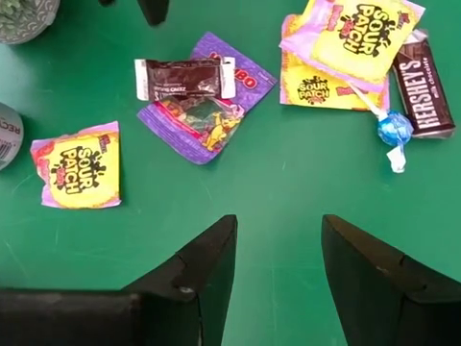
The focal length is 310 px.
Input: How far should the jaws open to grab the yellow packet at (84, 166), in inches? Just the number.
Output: 2.4
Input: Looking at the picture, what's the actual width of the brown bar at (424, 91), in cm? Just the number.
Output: 2.8
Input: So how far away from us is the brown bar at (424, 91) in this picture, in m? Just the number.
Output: 0.216
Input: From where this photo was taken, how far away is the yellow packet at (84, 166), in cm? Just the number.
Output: 24.8
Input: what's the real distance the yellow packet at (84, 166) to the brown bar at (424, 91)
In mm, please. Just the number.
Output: 261
